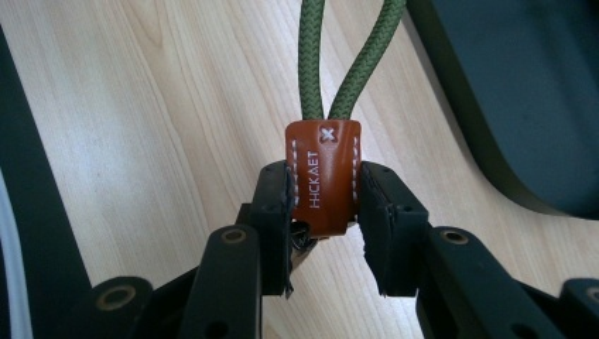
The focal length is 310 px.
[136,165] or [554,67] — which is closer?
[136,165]

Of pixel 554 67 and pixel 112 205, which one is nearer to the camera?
pixel 112 205

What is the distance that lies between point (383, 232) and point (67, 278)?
22.9cm

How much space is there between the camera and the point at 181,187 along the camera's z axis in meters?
0.216

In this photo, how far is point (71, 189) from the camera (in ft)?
0.697

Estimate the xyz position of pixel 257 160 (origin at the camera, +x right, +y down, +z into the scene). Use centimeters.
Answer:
(-2.9, -0.6, 22.0)

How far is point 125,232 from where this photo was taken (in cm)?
21.2

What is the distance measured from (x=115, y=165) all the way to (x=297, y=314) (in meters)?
0.165

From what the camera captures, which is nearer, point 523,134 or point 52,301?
point 52,301

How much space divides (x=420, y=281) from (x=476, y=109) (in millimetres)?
172

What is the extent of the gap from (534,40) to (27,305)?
0.414 m

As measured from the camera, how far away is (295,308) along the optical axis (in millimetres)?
214

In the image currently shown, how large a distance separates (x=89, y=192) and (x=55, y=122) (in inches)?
2.21

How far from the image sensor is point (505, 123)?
0.757 feet

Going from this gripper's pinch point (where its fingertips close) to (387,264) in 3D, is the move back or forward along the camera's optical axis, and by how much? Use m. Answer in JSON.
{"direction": "back", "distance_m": 0.035}

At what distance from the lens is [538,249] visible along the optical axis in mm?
225

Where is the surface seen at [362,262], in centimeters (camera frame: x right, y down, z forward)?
(4.5, 6.6, 21.8)

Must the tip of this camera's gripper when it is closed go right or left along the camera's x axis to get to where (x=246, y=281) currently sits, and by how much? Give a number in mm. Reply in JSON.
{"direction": "left", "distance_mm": 18}

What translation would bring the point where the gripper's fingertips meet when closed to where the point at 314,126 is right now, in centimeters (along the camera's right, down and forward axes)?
(-0.4, -1.9, -2.0)

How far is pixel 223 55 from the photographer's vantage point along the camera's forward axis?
22.5cm

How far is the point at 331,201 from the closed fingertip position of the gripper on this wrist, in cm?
1.8

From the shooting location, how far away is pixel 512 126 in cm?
23.1

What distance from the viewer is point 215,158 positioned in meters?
0.219

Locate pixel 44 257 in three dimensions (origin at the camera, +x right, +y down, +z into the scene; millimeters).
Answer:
(-174, 61, 208)

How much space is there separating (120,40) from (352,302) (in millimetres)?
252
